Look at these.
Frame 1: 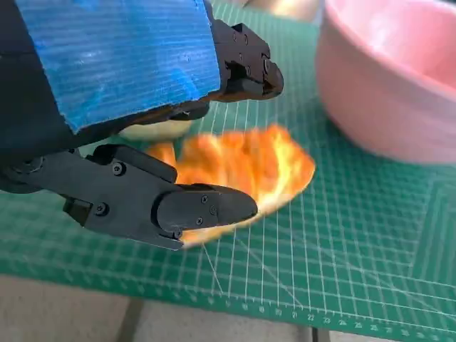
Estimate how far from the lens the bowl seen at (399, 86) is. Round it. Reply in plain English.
In camera coordinates, the bowl seen at (399, 86) has a depth of 18 cm.
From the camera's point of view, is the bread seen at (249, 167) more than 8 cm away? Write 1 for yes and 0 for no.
1
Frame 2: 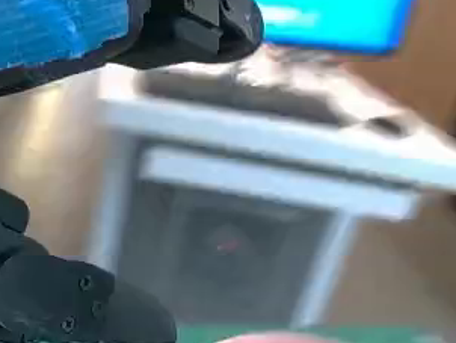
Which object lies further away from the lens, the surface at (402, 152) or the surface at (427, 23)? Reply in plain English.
Of the two, the surface at (402, 152) and the surface at (427, 23), the farther is the surface at (427, 23).
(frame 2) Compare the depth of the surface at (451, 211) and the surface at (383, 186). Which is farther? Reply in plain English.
Comparing the surface at (451, 211) with the surface at (383, 186), the object at greater depth is the surface at (451, 211).
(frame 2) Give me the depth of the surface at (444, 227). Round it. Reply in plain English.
Looking through the camera, the surface at (444, 227) is about 313 cm away.
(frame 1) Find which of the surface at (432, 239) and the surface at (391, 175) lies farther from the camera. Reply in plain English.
Comparing how far the surface at (432, 239) and the surface at (391, 175) are from the camera, the farther is the surface at (391, 175).
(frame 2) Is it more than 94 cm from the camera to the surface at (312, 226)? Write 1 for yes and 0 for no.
1
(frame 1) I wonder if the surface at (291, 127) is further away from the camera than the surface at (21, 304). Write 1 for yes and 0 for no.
1
